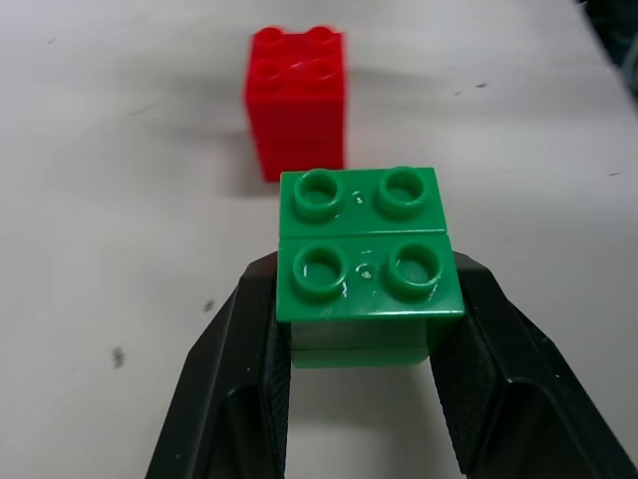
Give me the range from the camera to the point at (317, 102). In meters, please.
0.113 meters or so.
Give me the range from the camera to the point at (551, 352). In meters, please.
0.064 meters or so.
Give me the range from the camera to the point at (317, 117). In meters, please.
0.118 meters or so.
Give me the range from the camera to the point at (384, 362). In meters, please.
0.088 meters or so.
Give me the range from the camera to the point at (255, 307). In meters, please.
0.072 meters or so.
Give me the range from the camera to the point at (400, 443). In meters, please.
0.086 meters or so.
